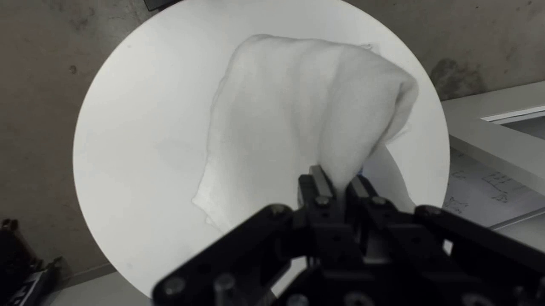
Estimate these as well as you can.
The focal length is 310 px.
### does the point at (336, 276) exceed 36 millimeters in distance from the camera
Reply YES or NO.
YES

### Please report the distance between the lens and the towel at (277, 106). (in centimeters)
18.8 centimeters

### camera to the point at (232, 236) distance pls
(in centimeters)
10.6 centimeters

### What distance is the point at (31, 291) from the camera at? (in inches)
64.0 inches

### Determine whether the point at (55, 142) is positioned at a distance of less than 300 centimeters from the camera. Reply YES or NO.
YES

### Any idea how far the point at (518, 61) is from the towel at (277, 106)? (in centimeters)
175.5 centimeters

